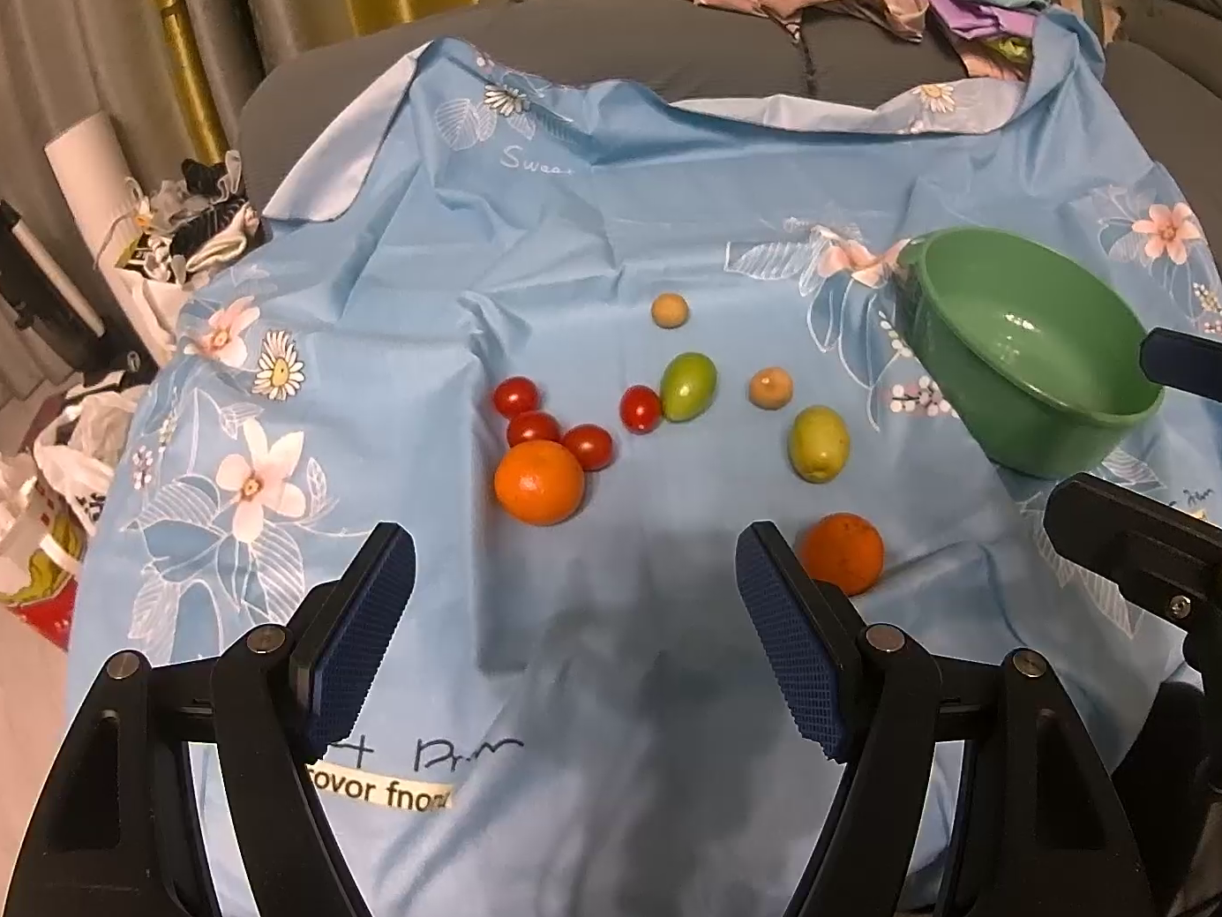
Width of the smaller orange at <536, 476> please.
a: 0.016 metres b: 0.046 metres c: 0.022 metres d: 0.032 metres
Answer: b: 0.046 metres
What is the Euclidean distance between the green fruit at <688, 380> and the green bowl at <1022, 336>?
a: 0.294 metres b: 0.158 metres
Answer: a: 0.294 metres
